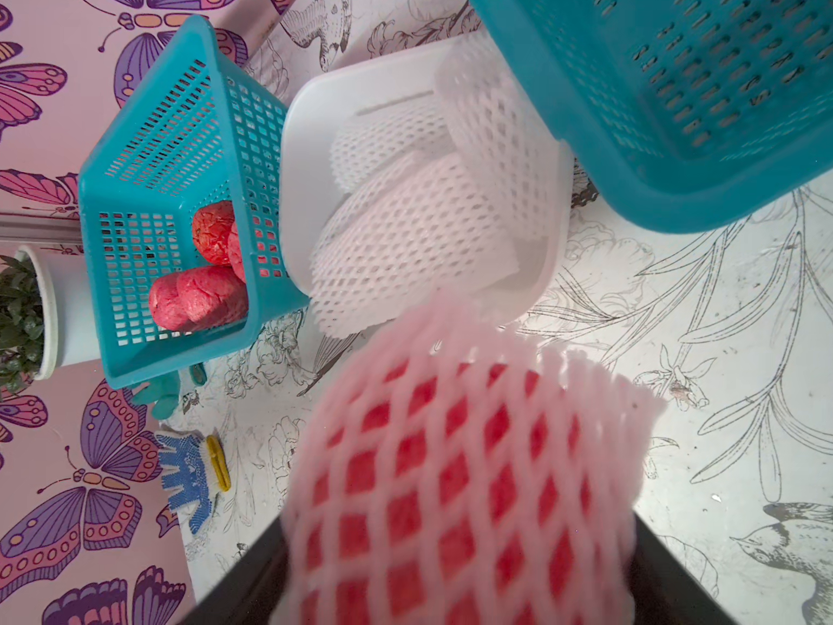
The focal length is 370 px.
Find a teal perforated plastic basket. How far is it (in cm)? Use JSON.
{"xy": [106, 212], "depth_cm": 47.6}
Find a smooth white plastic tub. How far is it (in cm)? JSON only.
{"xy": [293, 171], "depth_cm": 31.6}
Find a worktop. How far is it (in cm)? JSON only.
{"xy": [785, 369], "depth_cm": 20.0}
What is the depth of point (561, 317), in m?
0.26
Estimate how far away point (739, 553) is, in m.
0.21
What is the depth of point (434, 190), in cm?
21.2
